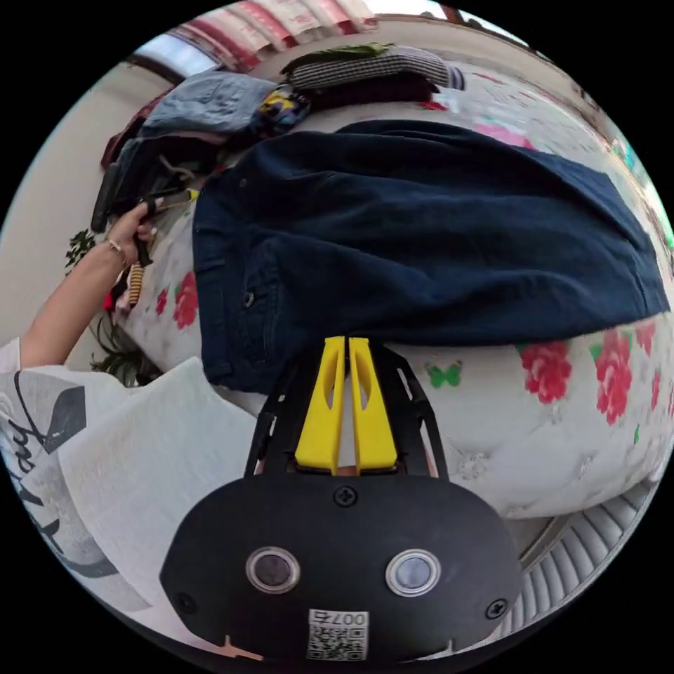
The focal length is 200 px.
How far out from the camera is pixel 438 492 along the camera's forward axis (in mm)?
42

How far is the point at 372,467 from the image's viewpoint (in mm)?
58

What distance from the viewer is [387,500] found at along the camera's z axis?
4.2 cm

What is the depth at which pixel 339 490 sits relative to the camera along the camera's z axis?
0.046 metres

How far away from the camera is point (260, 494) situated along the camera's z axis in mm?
44

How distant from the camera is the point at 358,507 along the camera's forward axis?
0.041 m

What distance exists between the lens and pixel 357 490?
0.148 feet

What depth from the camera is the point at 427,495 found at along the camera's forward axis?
0.042 metres
